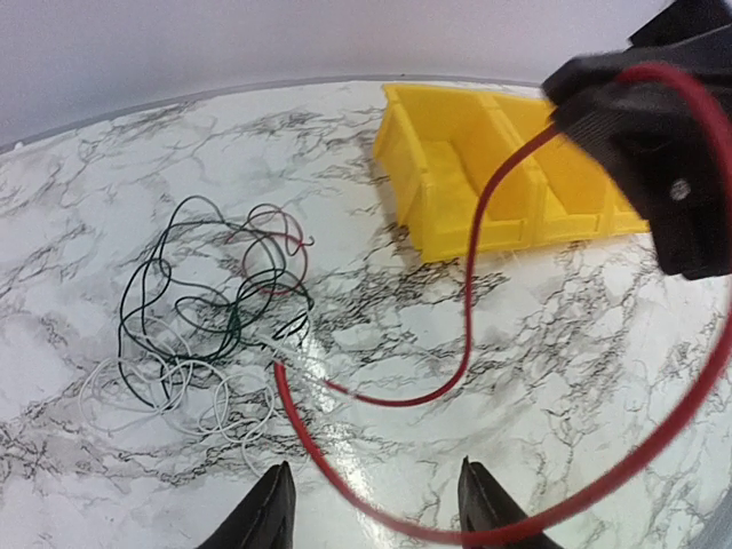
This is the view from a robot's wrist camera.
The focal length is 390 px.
I need the approach-axis distance from the fingertips to the yellow plastic bin at (443, 137). (Unit: cm) Round it. Return JSON.
Answer:
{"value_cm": 40}
The yellow plastic bin at (443, 137) is the target. How far do I shift sideways and vertically to align? (Unit: cm) Round it. Return JSON. Use signs: + is right and up.
Answer:
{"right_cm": 8, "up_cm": 6}
